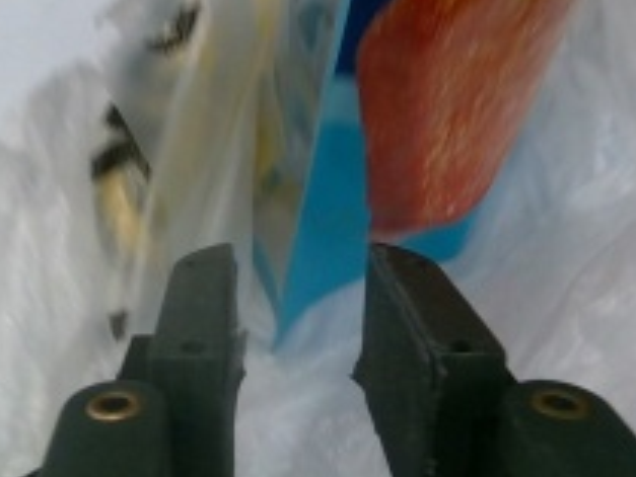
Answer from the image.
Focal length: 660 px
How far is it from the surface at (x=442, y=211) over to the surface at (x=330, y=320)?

My estimate is 4 cm.

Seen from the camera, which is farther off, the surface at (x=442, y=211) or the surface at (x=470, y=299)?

That would be the surface at (x=470, y=299).

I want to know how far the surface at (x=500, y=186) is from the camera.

22 cm from the camera.

